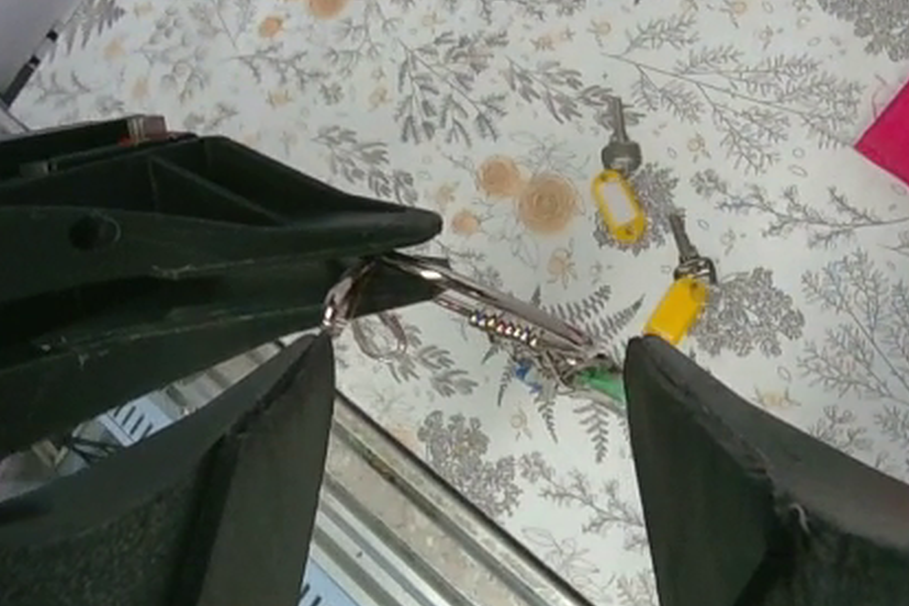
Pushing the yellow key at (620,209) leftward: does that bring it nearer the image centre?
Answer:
Yes.
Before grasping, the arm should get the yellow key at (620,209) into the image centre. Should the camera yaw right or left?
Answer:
Right.
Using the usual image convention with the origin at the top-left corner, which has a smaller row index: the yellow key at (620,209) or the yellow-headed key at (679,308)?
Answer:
The yellow key.
